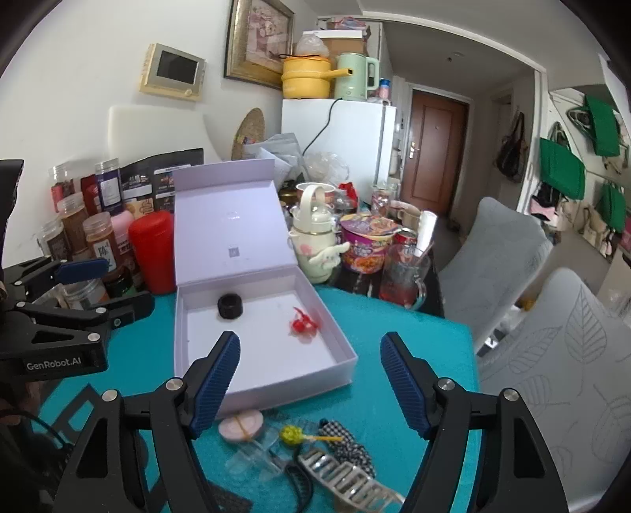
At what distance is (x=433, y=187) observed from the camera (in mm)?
3338

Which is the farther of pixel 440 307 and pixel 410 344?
pixel 440 307

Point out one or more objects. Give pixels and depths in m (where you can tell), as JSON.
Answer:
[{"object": "pink disc", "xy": [241, 428], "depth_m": 0.216}, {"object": "black ring", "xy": [230, 306]}, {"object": "lavender box", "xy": [347, 363], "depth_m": 0.275}, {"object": "red clip", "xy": [302, 324], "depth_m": 0.371}]

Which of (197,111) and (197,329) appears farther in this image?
(197,111)

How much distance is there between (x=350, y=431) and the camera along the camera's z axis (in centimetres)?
24.4

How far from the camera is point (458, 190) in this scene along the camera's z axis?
9.994 feet

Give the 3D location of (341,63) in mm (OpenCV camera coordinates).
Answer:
(136, -901, 778)

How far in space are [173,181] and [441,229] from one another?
3334 mm

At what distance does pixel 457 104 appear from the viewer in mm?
2498

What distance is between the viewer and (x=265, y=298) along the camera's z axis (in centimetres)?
44.3

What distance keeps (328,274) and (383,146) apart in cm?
70.9

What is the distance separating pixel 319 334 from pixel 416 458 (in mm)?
239

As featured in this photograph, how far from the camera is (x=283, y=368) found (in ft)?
1.047

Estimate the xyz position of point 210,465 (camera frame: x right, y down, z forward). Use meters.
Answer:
(-0.113, 0.220, 0.189)

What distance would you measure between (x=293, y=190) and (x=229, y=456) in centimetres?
64.2

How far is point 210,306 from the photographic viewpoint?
0.411 m

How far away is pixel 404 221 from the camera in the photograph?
770 millimetres

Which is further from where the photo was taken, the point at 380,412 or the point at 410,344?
the point at 410,344
